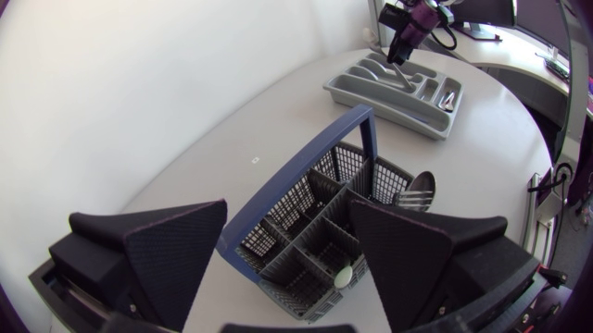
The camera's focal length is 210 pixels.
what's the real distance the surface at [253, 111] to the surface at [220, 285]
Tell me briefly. Straight line: 534 millimetres.
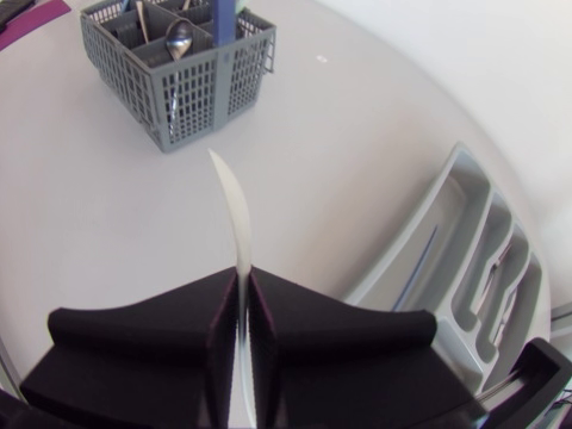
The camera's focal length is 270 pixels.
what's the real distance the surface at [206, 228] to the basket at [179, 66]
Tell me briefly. Straight line: 150 millimetres.
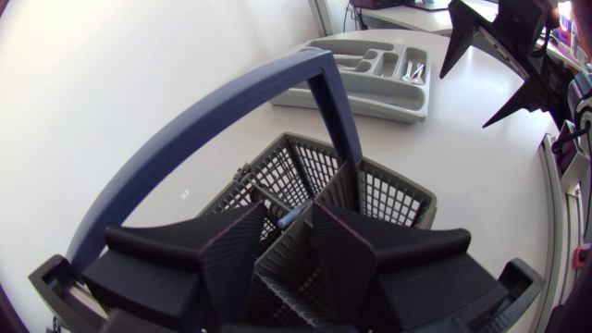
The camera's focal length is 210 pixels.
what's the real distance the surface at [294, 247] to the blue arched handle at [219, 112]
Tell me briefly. Straight line: 124 millimetres.
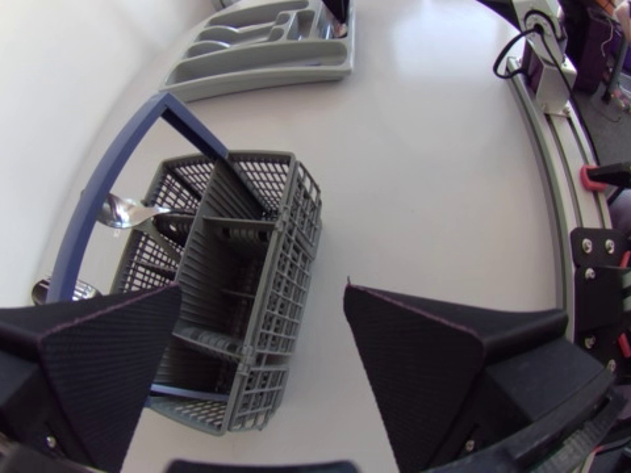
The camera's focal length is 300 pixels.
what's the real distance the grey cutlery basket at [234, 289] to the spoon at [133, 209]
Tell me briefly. Straight line: 123 millimetres.
